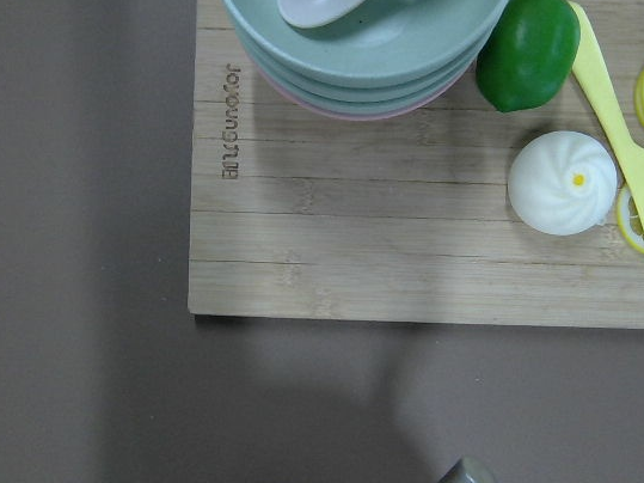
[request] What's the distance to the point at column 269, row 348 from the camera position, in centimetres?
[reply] 35.2 centimetres
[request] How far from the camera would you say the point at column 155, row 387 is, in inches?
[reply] 14.0 inches
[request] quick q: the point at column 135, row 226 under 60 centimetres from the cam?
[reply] Yes
